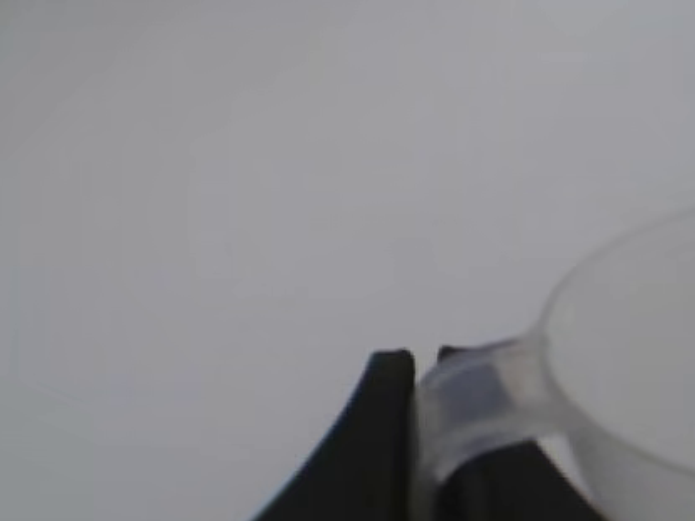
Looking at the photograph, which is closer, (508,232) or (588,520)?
(588,520)

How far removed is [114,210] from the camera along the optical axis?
58.3 centimetres

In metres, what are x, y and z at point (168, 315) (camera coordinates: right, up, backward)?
(-0.106, -0.033, -0.533)

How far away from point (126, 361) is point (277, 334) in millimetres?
92

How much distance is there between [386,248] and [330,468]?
0.424 meters

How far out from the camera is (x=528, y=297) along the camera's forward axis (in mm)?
469

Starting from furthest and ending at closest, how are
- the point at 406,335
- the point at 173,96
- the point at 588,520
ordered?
the point at 173,96
the point at 406,335
the point at 588,520

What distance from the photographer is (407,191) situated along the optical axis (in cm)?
52.7

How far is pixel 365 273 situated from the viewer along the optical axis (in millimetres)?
508

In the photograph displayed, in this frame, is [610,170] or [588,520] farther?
[610,170]

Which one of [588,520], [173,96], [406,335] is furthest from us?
[173,96]

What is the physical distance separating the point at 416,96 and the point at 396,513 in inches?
19.55

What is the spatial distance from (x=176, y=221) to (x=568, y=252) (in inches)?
9.84

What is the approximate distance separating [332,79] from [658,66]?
215 mm

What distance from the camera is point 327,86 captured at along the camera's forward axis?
586 mm

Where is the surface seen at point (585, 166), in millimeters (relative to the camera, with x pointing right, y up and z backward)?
(140, 55, -498)

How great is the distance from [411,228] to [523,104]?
4.26 inches

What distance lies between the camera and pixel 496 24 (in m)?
0.569

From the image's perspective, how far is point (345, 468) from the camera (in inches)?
3.54

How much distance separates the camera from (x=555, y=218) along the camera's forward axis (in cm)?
48.9

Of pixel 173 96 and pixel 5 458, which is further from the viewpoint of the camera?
pixel 173 96

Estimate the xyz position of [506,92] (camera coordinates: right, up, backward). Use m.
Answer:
(0.101, 0.107, -0.540)

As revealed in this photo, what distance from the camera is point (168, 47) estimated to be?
0.648 m
